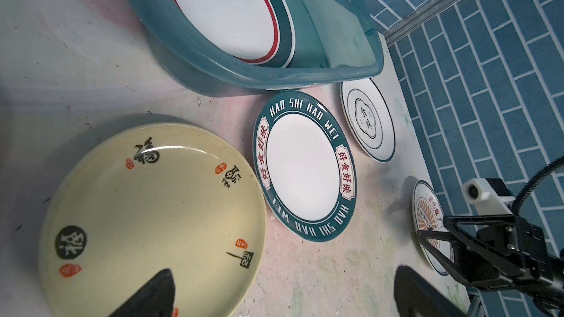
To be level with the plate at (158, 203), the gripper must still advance 7.7 cm.
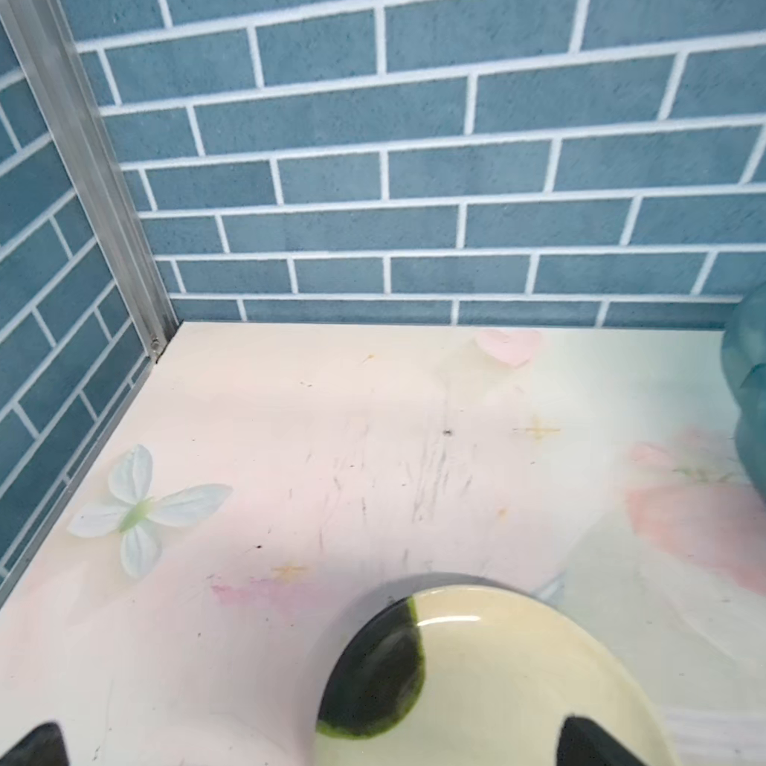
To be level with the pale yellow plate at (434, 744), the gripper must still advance 9.0 cm.
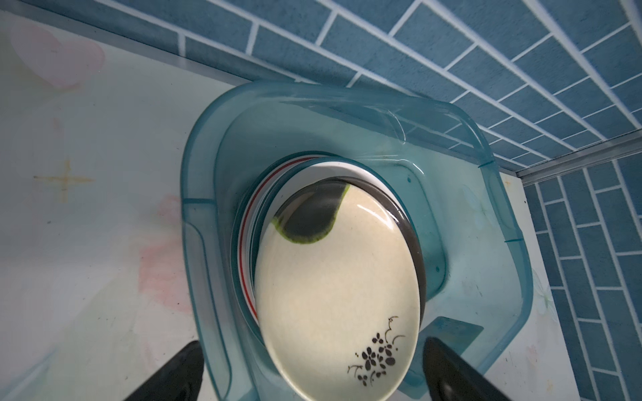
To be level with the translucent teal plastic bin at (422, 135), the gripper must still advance 30.2 cm.
